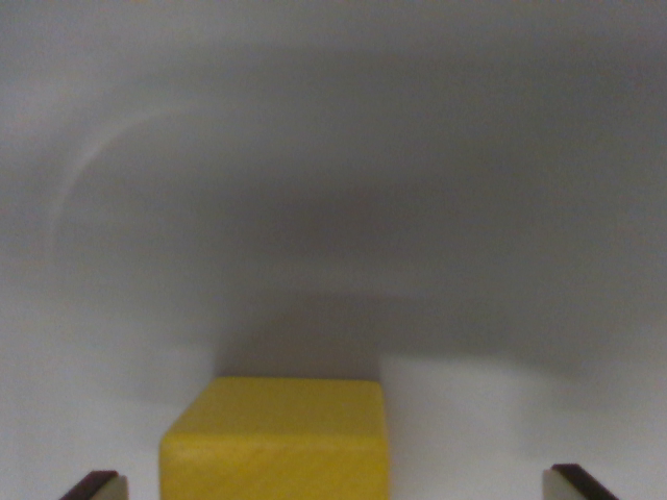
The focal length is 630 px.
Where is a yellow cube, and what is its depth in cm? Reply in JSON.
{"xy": [255, 438], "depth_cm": 12.1}
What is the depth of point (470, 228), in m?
0.158
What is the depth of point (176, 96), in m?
0.157
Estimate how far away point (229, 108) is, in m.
0.157
